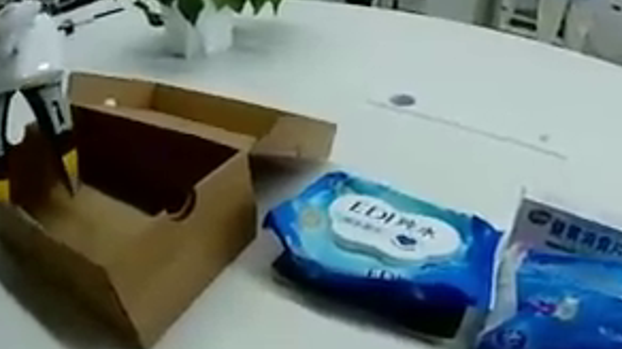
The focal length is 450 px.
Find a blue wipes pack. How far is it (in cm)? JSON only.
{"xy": [410, 258], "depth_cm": 32.4}
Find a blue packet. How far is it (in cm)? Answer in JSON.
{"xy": [571, 320], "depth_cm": 27.6}
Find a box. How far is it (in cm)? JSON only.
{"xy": [548, 224], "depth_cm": 36.0}
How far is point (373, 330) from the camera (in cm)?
32.8
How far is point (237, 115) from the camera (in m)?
0.518
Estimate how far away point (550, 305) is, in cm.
28.6
